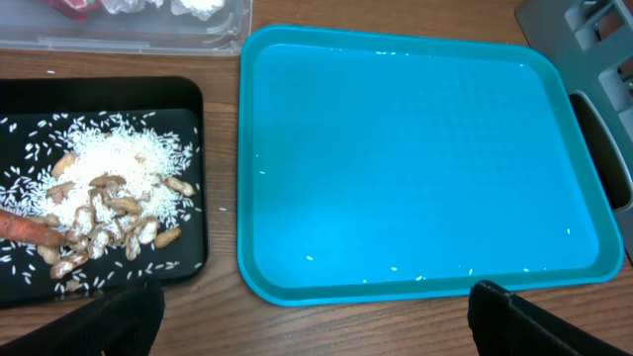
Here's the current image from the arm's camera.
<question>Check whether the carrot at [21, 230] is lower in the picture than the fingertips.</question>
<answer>no</answer>
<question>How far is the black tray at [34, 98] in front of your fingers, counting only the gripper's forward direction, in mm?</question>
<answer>215</answer>
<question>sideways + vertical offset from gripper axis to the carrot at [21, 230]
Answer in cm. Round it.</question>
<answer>23 left, 7 down</answer>
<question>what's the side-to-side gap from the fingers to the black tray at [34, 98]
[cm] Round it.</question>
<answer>25 left</answer>
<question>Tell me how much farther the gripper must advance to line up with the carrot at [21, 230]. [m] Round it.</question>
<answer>0.13</answer>
